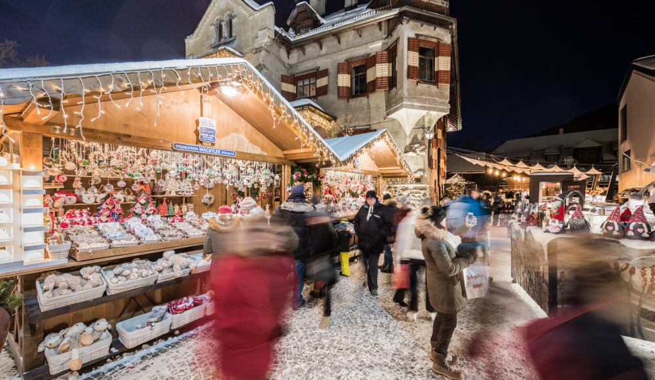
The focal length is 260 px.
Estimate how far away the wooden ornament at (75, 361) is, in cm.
272.1
